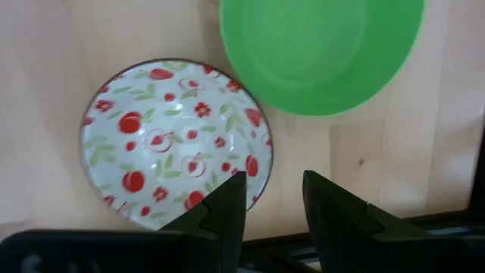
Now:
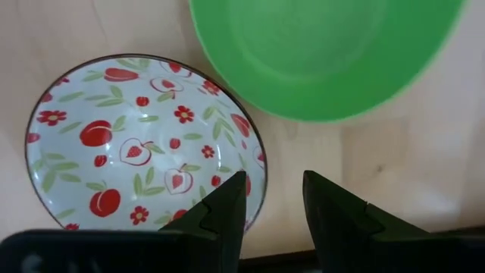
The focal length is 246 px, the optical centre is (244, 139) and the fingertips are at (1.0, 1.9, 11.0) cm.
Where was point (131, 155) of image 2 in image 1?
[154, 143]
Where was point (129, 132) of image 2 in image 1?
[155, 123]
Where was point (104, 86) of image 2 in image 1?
[145, 83]
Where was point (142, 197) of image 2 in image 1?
[163, 179]
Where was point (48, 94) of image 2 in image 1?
[106, 86]
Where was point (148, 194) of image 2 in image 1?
[167, 177]
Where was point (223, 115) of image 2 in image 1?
[237, 110]
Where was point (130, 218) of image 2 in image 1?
[153, 195]
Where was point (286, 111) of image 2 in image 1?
[289, 107]
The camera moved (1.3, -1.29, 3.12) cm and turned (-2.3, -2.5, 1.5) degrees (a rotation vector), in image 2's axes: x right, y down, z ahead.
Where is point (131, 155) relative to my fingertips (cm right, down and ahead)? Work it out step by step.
Match in image 1: (154, 143)
Lens distortion: small
Without the rotation = (154, 143) rotated by (2.3, 2.5, -1.5) degrees = (166, 135)
Shift in x = 166 - 131 = 35 px
Pixels from centre = 166 - 244 = -78 px
Depth = (focal length × move right - pixels from centre × move ahead) / shift = (246 × 1.3 - (-78) × 3.12) / 35 = (319.8 - (-243.36)) / 35 = 563.16 / 35 = 16.1 cm
Right of the camera = (x - centre x) × depth / focal length = (131 - 244) × 16.1 / 246 = -7.4 cm
Down from the camera = (y - centre y) × depth / focal length = (155 - 139) × 16.1 / 246 = 1.0 cm
Offset = (right, down, depth) - fingertips = (-7.4, 1.0, 16.1) - (1.0, 1.9, 11.0) = (-8.4, -0.9, 5.1) cm
If I closed now, would that point be between the fingertips? no
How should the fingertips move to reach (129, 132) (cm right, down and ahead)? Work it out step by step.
Match in image 1: (155, 123)
Lens distortion: small
Without the rotation = (155, 123) rotated by (2.3, 2.5, -1.5) degrees = (166, 116)
Shift in x = 166 - 129 = 37 px
Pixels from centre = 166 - 244 = -78 px
Depth = (focal length × move right - pixels from centre × move ahead) / shift = (246 × 1.3 - (-78) × 3.12) / 37 = (319.8 - (-243.36)) / 37 = 563.16 / 37 = 15.2 cm
Right of the camera = (x - centre x) × depth / focal length = (129 - 244) × 15.2 / 246 = -7.1 cm
Down from the camera = (y - centre y) × depth / focal length = (132 - 139) × 15.2 / 246 = -0.4 cm
Offset = (right, down, depth) - fingertips = (-7.1, -0.4, 15.2) - (1.0, 1.9, 11.0) = (-8.1, -2.3, 4.2) cm
If I closed now, would that point be between the fingertips? no
